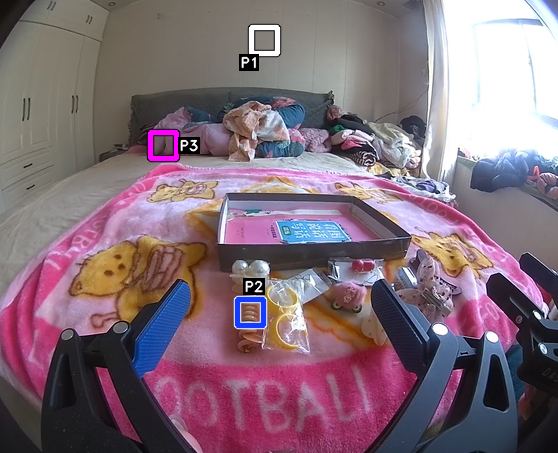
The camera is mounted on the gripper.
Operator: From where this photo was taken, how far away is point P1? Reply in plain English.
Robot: Seen from the camera, point P1 lies at a depth of 175.7 centimetres.
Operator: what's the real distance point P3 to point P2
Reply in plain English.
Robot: The straight-line distance between point P3 and point P2 is 162.6 centimetres.
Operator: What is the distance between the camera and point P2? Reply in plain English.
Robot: The distance between the lens and point P2 is 20.2 centimetres.
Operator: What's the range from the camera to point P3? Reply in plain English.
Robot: Point P3 appears at a camera distance of 140.9 centimetres.
